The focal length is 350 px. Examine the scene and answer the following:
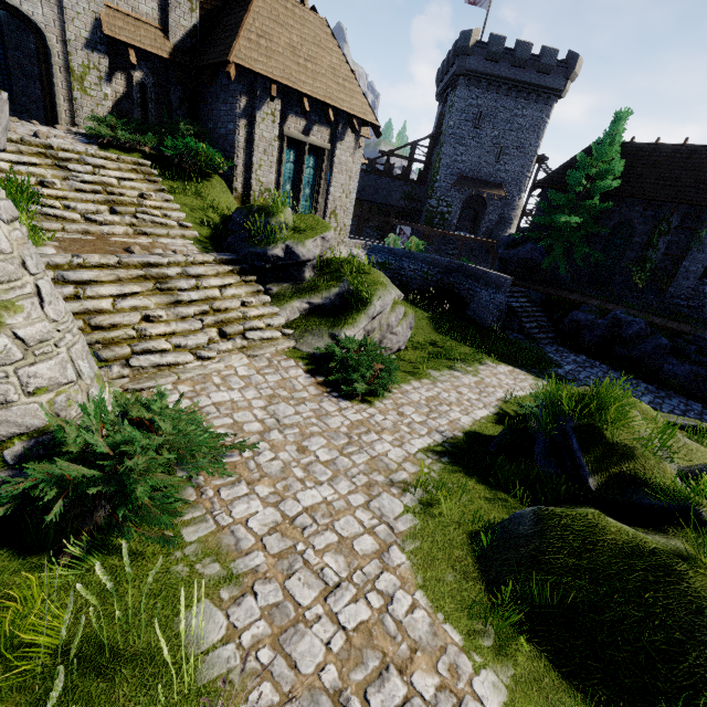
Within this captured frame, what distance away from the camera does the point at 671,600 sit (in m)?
3.69

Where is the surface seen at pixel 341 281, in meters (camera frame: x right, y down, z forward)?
(-0.34, -2.09, 10.23)

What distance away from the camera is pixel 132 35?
1145cm

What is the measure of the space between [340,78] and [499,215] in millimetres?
29788

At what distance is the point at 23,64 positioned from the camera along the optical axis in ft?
45.6

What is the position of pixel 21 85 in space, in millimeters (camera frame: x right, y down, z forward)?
(-13228, -10674, 14086)

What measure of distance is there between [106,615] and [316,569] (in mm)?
1980

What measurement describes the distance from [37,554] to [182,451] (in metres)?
1.55

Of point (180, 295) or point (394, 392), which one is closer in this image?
point (180, 295)

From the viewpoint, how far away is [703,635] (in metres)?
3.42

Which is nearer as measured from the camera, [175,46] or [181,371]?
[181,371]

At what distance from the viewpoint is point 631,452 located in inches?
238

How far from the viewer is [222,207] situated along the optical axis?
37.9 feet

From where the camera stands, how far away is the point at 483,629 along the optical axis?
12.7 feet

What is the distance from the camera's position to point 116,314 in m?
6.77

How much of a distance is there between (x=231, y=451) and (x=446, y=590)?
351 centimetres

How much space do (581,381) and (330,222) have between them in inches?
495

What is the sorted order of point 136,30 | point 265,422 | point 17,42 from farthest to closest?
point 17,42 > point 136,30 > point 265,422

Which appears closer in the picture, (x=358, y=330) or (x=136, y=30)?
(x=358, y=330)

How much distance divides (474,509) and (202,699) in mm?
4418

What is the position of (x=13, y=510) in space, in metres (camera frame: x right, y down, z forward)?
(-3.62, 1.68, 3.77)

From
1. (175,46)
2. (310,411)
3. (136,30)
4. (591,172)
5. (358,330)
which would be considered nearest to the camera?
(310,411)

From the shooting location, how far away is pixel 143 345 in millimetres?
6543
